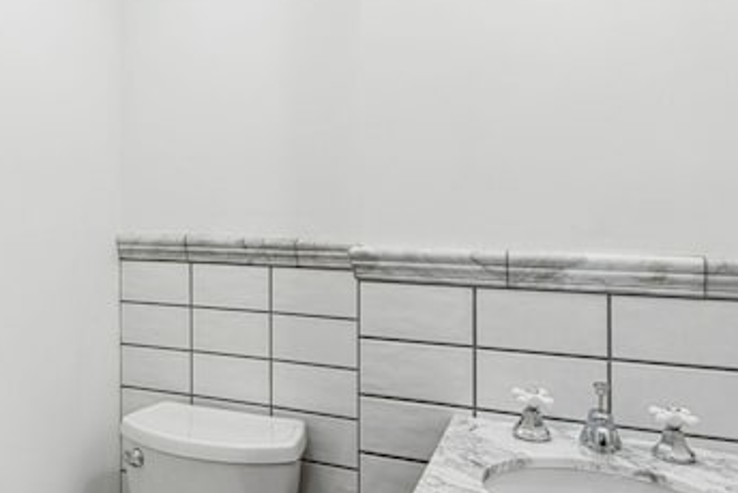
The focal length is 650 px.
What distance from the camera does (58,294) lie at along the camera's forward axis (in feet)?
5.19

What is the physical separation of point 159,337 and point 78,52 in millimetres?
837

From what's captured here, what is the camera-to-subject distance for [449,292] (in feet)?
4.66

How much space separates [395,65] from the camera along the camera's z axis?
1430mm

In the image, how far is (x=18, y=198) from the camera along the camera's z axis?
1439 millimetres

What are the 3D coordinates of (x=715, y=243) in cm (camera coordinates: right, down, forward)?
(61, -1, 129)

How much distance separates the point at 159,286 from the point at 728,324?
1342 millimetres

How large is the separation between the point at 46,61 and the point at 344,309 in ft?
3.26

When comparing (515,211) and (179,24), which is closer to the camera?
(515,211)

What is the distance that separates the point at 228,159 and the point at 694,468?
122cm

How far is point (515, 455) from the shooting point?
4.07ft

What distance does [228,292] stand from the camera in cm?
176

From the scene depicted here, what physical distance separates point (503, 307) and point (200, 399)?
897 millimetres

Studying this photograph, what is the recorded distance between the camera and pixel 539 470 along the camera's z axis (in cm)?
125

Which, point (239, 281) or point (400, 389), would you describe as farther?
point (239, 281)

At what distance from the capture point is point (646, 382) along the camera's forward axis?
4.37 ft

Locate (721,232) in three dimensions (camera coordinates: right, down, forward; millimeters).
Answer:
(617, -31, 1284)

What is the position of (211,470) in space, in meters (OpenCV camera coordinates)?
(-0.37, 0.51, 1.47)

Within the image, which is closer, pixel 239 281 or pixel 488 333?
pixel 488 333

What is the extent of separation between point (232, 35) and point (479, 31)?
698 millimetres

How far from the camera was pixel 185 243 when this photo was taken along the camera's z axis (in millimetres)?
1767
